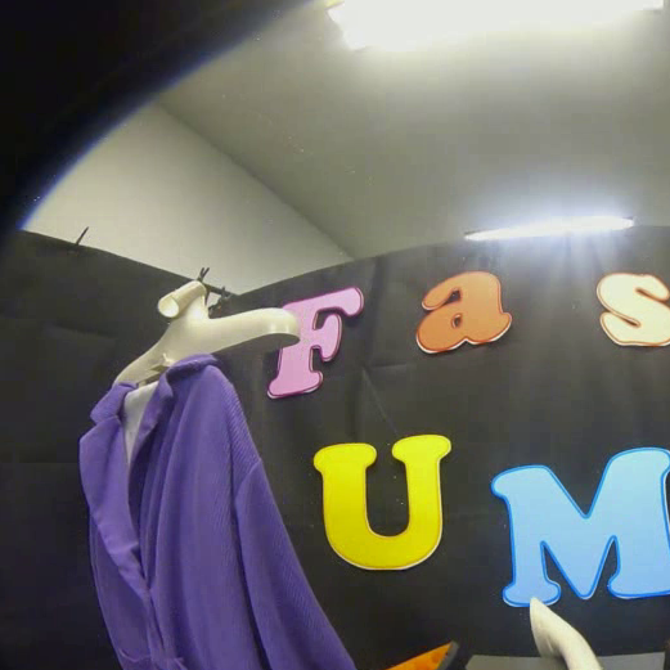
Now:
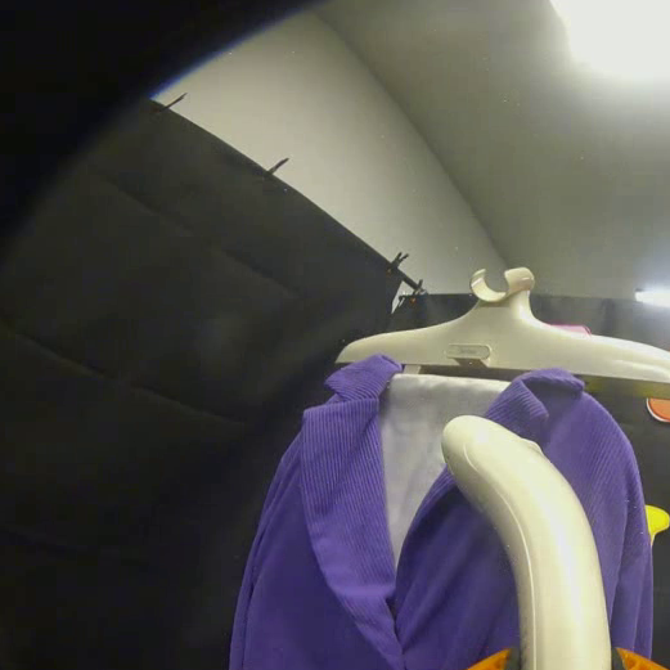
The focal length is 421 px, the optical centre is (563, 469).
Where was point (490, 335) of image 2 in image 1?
[174, 341]
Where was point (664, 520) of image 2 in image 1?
[445, 445]
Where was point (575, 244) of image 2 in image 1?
[394, 205]
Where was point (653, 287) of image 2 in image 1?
[482, 227]
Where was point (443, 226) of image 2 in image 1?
[260, 223]
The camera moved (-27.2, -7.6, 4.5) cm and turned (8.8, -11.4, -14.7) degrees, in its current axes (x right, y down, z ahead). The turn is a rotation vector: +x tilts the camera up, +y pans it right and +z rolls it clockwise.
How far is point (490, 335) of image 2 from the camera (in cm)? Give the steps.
Match in image 1: (174, 341)
Lens distortion: too large to triangulate
Depth ≈ 38.2 cm
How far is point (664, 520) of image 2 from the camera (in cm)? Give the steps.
Match in image 1: (445, 445)
Lens distortion: too large to triangulate
Depth ≈ 82.1 cm
